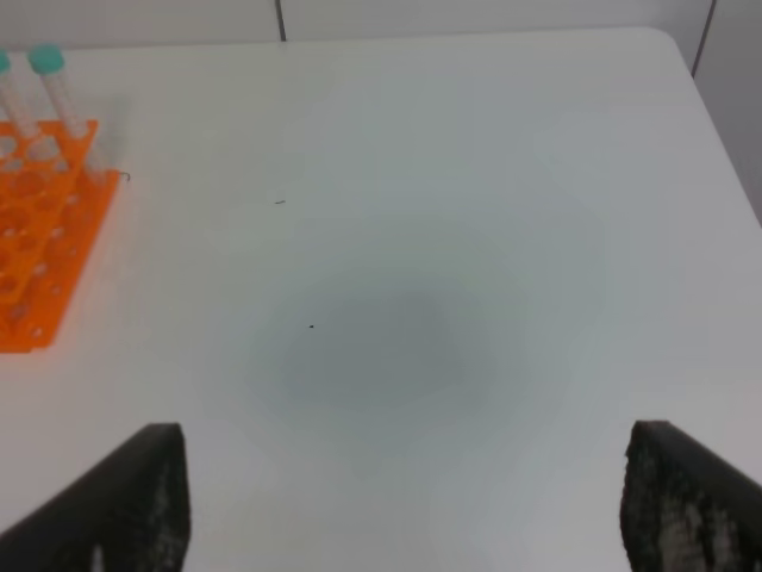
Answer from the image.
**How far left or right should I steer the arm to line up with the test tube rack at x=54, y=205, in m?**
From here, 0.220 meters to the left.

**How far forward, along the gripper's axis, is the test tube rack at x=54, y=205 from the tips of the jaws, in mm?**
Close to 371 millimeters.

